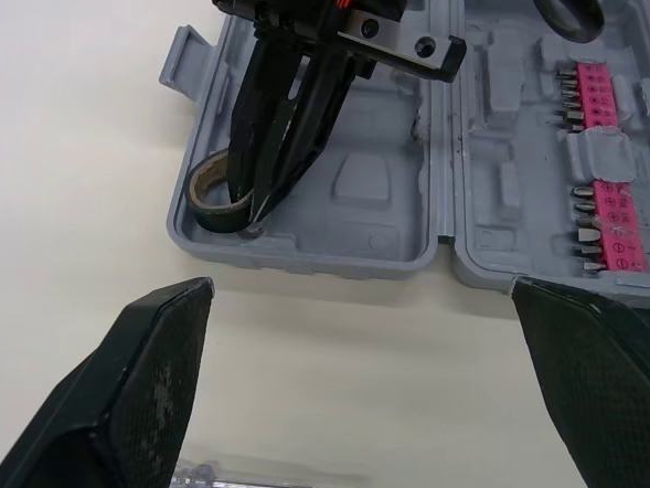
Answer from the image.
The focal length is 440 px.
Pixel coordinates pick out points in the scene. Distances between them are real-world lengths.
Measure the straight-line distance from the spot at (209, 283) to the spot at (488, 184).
About 0.162 m

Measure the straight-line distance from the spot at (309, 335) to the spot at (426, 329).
About 0.052 m

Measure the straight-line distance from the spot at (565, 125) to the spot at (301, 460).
About 0.212 m

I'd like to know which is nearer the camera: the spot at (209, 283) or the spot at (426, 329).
The spot at (209, 283)

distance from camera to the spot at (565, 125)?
About 0.229 m

